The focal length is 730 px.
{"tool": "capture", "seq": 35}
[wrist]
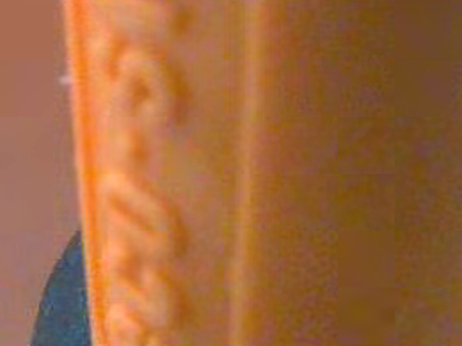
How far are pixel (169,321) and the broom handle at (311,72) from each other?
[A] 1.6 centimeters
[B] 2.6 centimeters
B
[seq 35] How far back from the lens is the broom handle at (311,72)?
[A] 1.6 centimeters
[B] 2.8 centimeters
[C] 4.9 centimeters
C
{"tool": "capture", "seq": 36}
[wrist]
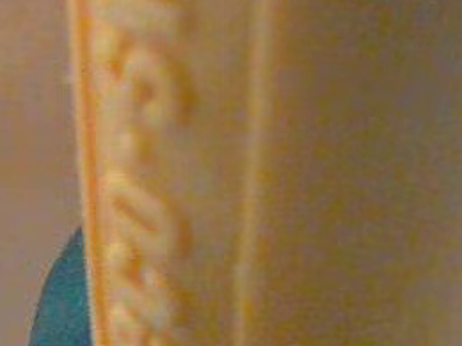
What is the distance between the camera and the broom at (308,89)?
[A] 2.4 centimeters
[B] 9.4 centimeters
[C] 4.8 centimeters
C
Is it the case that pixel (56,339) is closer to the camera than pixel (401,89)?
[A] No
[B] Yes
A
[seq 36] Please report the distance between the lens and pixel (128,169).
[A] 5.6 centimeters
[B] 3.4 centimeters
A
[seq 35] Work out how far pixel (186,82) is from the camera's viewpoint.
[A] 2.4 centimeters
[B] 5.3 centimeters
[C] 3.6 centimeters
B
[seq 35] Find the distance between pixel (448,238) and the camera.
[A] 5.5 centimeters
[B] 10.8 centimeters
A
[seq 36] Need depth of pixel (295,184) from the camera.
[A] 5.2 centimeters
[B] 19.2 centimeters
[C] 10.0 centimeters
A
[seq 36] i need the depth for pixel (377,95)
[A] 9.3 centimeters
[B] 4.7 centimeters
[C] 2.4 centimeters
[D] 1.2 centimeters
B
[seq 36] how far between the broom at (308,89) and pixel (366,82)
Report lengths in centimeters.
0.4 centimeters.
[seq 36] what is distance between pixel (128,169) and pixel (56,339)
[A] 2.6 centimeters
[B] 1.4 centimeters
A
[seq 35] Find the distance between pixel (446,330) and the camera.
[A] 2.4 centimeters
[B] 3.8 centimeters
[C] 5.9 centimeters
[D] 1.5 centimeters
C
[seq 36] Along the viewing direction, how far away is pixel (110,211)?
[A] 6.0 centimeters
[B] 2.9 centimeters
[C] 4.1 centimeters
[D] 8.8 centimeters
A
